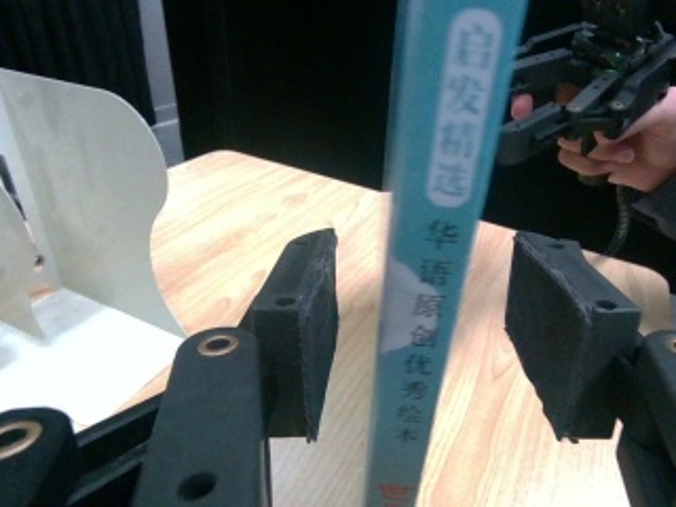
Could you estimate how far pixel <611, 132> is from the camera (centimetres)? 24.6
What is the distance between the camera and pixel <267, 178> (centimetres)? 61.2
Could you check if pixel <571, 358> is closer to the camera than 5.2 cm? No.
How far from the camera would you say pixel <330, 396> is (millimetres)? 307
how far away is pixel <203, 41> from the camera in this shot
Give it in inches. 54.2
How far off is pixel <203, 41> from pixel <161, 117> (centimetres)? 126.5
